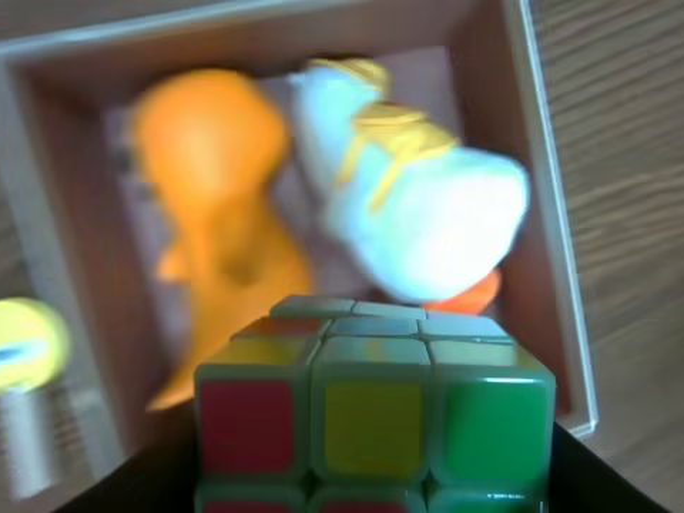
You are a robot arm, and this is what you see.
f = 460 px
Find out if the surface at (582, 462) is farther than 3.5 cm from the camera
yes
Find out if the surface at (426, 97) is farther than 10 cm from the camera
yes
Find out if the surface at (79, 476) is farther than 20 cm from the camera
yes
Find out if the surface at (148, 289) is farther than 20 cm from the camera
yes
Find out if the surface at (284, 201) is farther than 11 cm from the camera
yes
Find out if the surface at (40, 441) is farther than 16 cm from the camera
yes
